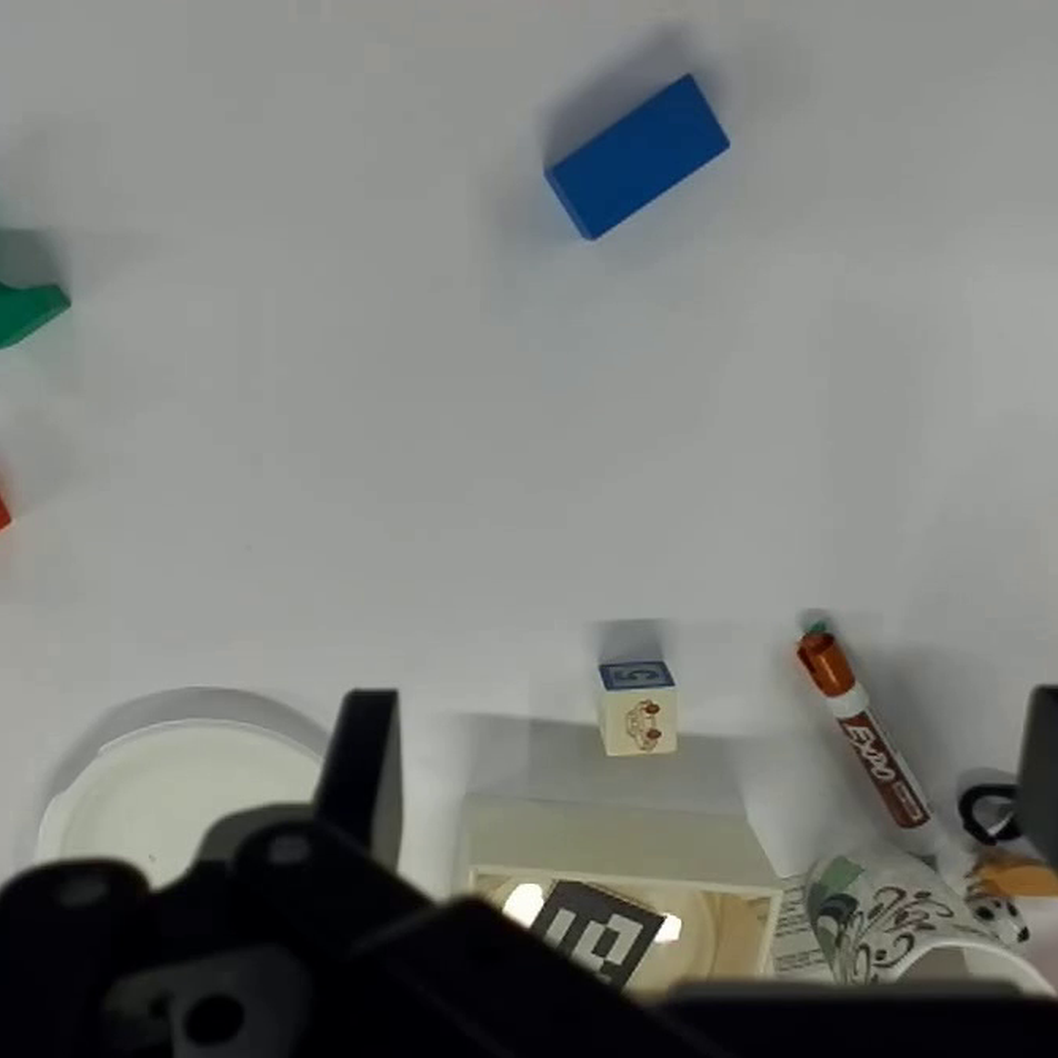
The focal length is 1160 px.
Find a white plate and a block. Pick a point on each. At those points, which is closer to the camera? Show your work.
White plate: at (192, 770), depth ≈ 51.4 cm
Block: at (662, 141), depth ≈ 42.8 cm
Compare the depths: 42.8 < 51.4
Closer to the camera: block
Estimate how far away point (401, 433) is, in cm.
48.0
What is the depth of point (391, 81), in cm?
44.2
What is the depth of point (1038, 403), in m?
0.486
